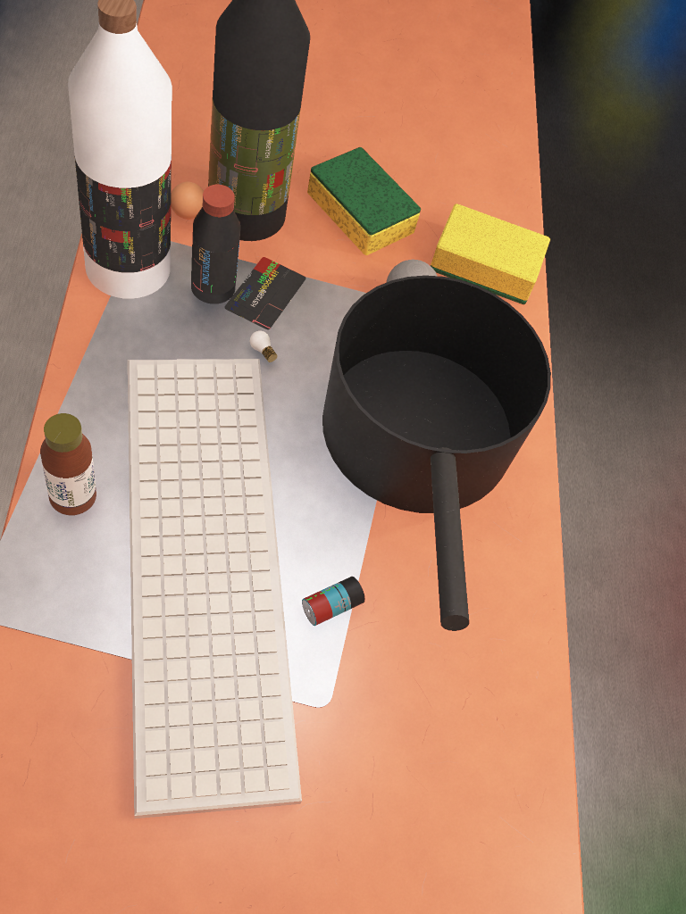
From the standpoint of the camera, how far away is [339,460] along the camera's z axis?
3.239ft

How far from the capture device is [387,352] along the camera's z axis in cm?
107.6

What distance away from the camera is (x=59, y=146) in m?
2.15

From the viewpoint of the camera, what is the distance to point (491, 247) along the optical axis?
3.704ft

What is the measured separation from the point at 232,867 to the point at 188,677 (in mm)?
152

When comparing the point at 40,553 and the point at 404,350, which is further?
the point at 404,350

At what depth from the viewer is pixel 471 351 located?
1.06m

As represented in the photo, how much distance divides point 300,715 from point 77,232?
1427 millimetres

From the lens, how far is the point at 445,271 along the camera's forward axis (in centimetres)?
114.7

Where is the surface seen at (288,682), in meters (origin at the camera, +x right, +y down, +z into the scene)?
(-0.046, 0.189, 0.865)

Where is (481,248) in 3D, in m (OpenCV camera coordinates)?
(0.151, -0.227, 1.126)

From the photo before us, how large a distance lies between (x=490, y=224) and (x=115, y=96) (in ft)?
1.50

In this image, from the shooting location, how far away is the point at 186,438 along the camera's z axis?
0.97 metres

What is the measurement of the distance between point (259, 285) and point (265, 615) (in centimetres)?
38.4

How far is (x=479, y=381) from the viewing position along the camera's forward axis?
3.523 ft

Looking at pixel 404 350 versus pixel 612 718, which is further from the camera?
pixel 612 718

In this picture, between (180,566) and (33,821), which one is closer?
(33,821)
